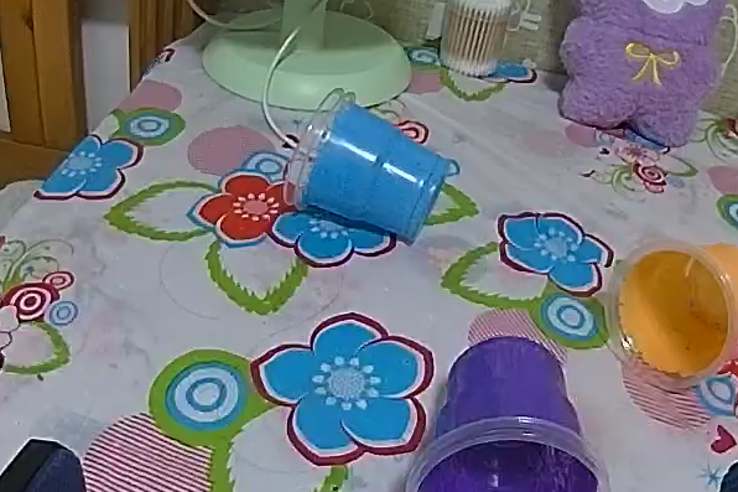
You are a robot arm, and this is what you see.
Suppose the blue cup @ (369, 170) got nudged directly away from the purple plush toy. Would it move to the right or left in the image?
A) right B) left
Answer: B) left
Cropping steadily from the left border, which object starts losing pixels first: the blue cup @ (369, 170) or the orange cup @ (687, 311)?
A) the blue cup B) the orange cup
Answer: A) the blue cup
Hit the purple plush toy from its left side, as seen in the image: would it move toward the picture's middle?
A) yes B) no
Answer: B) no
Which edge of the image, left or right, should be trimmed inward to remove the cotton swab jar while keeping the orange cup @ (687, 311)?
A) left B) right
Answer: A) left
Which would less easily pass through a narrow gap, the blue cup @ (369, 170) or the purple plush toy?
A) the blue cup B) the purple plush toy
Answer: B) the purple plush toy
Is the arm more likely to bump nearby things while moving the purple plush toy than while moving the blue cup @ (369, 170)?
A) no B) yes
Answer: B) yes
